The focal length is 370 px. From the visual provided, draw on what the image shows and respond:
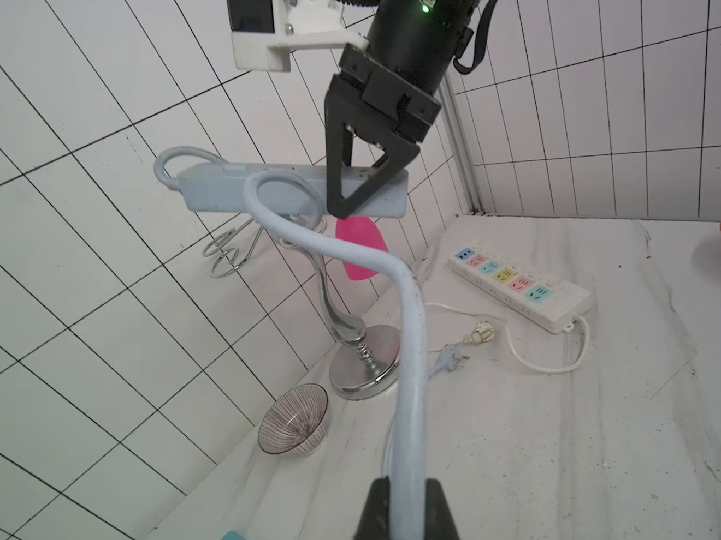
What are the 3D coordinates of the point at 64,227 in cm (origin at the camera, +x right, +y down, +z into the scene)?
(-35.5, -4.7, 49.6)

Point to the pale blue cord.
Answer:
(413, 355)

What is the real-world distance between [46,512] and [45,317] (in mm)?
239

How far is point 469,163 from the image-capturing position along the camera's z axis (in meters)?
0.899

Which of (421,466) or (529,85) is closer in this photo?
(421,466)

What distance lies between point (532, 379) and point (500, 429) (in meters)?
0.081

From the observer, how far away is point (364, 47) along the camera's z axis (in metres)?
0.241

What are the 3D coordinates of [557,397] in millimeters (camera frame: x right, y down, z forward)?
(251, 152, 435)

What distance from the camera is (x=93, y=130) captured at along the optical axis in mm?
503

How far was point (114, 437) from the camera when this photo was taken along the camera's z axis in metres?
0.551

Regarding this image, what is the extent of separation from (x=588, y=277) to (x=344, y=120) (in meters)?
0.509

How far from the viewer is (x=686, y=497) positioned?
302 mm

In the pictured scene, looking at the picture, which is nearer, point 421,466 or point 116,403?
point 421,466

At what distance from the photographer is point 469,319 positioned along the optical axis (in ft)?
2.001

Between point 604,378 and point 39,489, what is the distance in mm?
728

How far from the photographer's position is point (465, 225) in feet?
2.820

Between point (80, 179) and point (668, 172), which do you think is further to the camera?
point (668, 172)

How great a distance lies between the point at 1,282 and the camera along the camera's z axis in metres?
0.470
